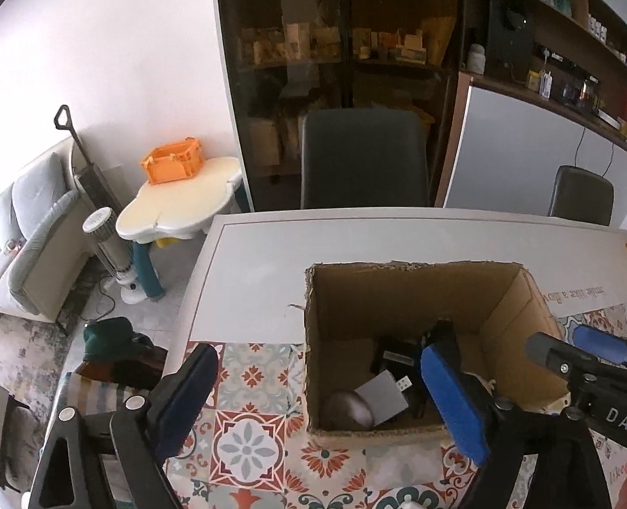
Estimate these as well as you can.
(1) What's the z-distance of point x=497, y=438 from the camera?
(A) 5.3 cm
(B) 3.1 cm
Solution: A
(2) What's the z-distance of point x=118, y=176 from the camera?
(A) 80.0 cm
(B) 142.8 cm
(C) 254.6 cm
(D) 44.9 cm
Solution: B
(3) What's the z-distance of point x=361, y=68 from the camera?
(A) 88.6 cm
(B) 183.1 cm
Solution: A
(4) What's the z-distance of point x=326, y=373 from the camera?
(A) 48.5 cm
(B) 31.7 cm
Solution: B
